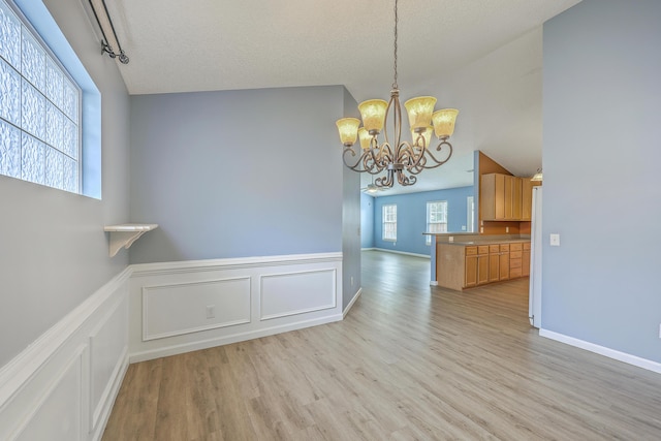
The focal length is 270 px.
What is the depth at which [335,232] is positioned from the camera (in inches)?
128

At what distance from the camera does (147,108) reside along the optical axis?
2.47 meters

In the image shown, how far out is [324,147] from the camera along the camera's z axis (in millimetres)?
3170

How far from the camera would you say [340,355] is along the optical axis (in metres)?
2.46

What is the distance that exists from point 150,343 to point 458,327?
3.12m

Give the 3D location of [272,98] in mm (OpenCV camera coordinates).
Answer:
(-626, -1308, 2936)

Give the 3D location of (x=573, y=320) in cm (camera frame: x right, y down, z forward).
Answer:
(229, 94, 257)

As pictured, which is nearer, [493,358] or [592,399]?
[592,399]

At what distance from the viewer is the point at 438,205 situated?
8.87m

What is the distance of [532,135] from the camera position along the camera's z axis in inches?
197

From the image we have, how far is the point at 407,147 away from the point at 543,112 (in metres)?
1.81

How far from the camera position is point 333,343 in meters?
2.71

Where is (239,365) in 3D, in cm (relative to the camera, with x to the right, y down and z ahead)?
(-78, 123, 232)

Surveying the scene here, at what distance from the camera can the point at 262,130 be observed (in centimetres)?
288

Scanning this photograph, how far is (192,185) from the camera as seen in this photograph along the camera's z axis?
2.61 metres

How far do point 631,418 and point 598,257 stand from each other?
127 centimetres

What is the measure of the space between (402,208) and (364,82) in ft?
24.0

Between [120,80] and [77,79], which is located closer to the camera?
[77,79]

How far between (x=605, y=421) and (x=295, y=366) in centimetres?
204

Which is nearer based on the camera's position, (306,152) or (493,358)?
(493,358)

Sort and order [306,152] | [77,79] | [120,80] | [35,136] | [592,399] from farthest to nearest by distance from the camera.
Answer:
[306,152] → [120,80] → [592,399] → [77,79] → [35,136]

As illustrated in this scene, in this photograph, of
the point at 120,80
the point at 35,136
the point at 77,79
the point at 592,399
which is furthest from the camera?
the point at 120,80

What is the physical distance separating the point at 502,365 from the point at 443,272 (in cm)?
293
